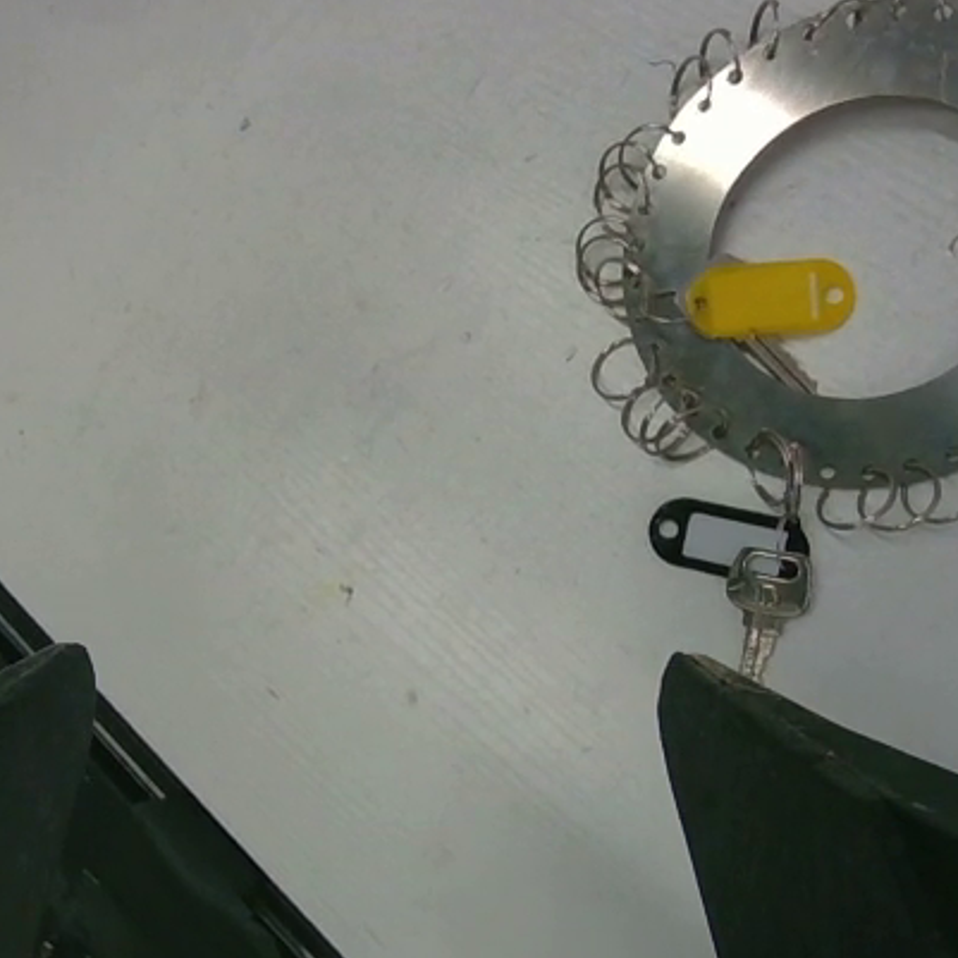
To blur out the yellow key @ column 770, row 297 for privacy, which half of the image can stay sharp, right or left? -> left
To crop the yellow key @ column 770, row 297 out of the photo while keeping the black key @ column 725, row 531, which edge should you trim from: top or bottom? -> top
